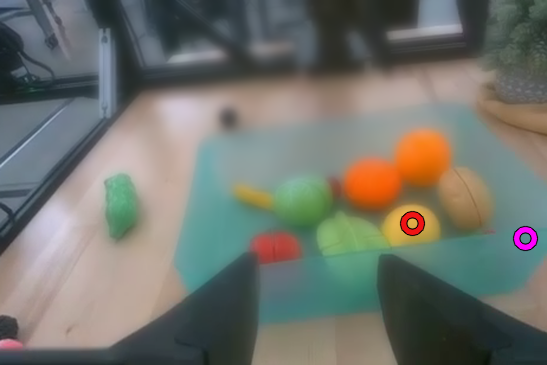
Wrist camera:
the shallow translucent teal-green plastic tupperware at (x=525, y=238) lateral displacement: 13 cm right.
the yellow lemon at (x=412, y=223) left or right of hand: Right.
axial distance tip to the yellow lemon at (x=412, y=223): 17 cm.
